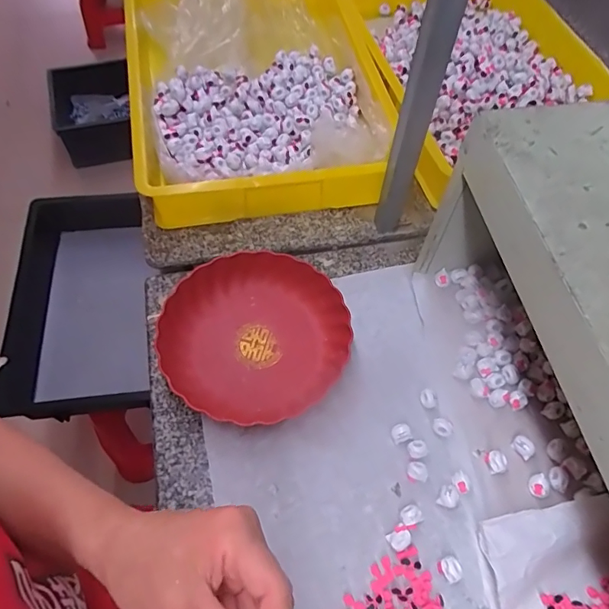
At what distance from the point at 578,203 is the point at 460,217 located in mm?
181

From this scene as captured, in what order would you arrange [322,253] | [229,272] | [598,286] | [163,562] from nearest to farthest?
[163,562] < [598,286] < [229,272] < [322,253]

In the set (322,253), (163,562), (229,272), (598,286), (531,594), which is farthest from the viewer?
(322,253)

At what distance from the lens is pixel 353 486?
0.553m

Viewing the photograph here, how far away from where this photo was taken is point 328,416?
596 millimetres

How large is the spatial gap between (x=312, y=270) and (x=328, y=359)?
0.419 ft

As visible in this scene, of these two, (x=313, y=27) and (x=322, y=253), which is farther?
(x=313, y=27)

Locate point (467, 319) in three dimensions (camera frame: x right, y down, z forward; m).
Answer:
(0.226, 0.021, 0.642)

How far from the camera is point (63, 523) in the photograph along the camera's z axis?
0.269 meters

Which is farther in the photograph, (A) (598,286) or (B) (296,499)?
(B) (296,499)

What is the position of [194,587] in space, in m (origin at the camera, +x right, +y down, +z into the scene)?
(-0.053, 0.137, 0.224)

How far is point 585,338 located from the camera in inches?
13.61

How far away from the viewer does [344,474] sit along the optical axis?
0.560m

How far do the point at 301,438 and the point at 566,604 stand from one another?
332 millimetres

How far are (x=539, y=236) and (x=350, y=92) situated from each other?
576 mm

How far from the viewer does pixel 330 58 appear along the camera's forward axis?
0.947 meters

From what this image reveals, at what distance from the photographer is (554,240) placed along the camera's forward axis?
386mm

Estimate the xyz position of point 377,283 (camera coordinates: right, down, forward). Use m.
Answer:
(0.110, -0.031, 0.698)

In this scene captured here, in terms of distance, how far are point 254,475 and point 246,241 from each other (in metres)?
0.356

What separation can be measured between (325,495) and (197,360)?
0.238 metres

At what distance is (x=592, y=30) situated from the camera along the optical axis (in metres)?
1.111

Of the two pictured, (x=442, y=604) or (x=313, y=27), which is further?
(x=313, y=27)

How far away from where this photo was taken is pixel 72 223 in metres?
1.023
